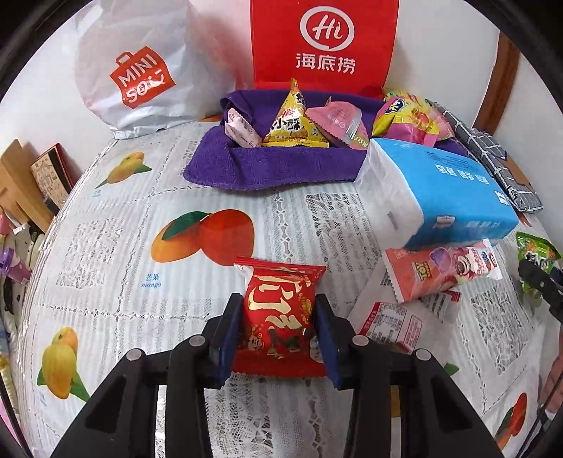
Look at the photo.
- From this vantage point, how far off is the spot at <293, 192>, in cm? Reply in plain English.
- From the lens, the spot at <293, 192> is about 18.1 cm away.
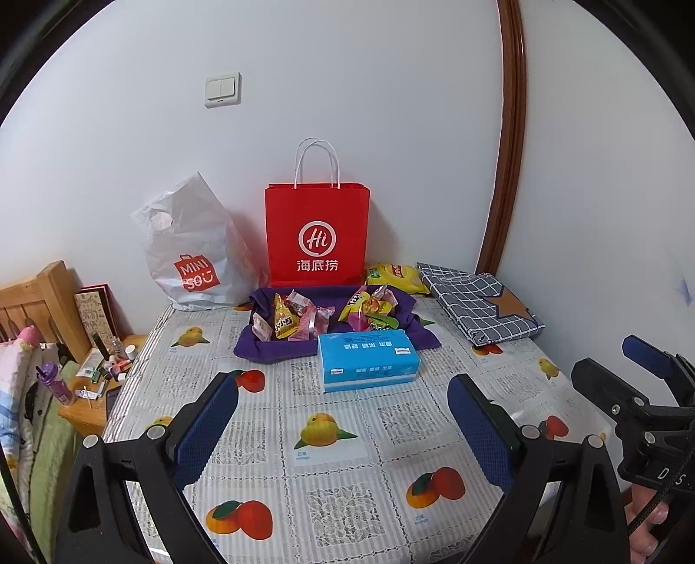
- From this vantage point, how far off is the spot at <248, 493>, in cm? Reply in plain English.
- From the lens, the spot at <248, 493> is about 24.6 cm away.
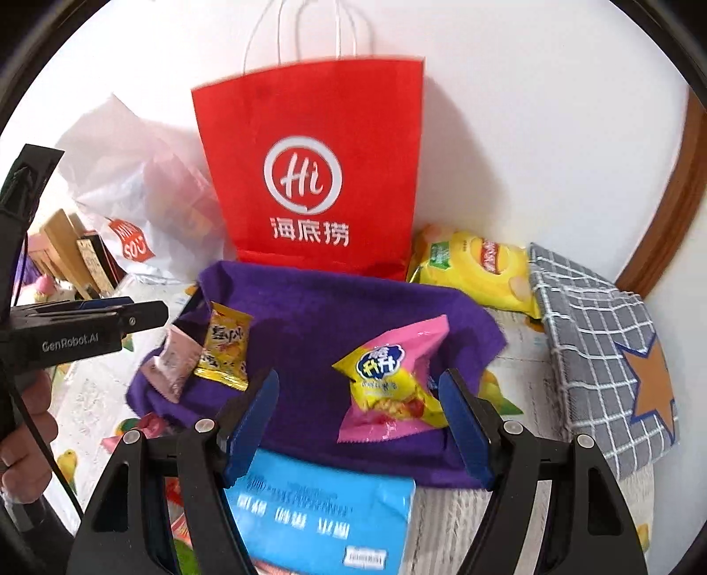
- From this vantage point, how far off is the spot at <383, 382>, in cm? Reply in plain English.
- From the lens, the spot at <383, 382> is about 18.4 cm away.
